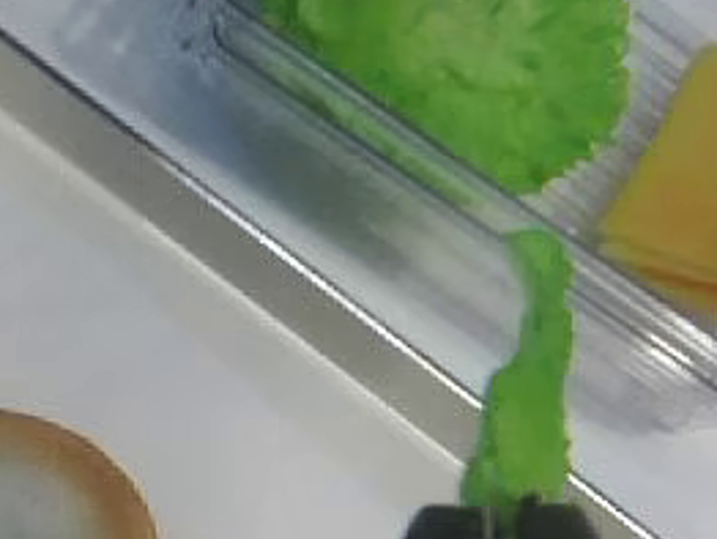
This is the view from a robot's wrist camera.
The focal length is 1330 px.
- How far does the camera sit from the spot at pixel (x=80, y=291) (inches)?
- About 14.9 in.
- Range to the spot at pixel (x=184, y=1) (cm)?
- 41.2 cm, roughly.
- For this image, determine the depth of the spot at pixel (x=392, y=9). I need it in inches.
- Estimated at 14.1 in.
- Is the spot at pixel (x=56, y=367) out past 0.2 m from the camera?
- yep
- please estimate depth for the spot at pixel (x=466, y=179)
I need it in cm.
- That's 36.4 cm.
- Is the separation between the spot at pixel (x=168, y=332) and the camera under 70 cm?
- yep
